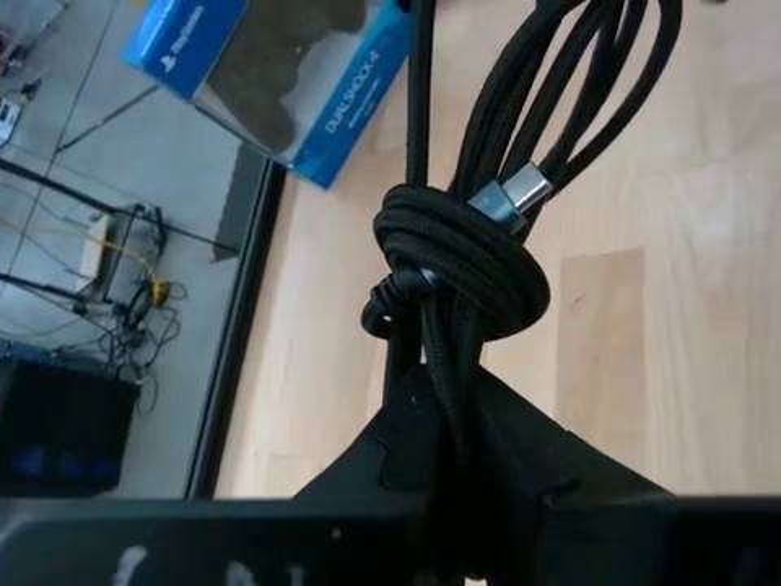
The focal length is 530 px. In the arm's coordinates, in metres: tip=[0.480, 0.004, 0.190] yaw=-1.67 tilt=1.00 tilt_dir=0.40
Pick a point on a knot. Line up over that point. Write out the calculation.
Knot: at (448, 251)
Going straight down, the gripper lands at: (674, 493)
Error right in the image ≈ 0.012 m (measured in the arm's xy plane; from this camera angle, the point appears left of the landing spot)
Error up in the image ≈ 0.019 m
Image right, in the arm's axes = (cos(yaw), sin(yaw)) = (cos(-1.67), sin(-1.67)) = (-0.099, -0.995)
Image up, in the arm's axes = (-sin(yaw), cos(yaw)) = (0.995, -0.099)
Move = error right × image right + error up × image up = 0.012 × (-0.099, -0.995) + 0.019 × (0.995, -0.099) = (0.018, -0.014) m
Goal = tip + move = (0.480, 0.004) + (0.018, -0.014) = (0.498, -0.010) m
Length of the move = √(0.018² + (-0.014)²) = 0.023 m
Lined up before the move (within 0.02 m)? 0.023 ≥ 0.02, so no
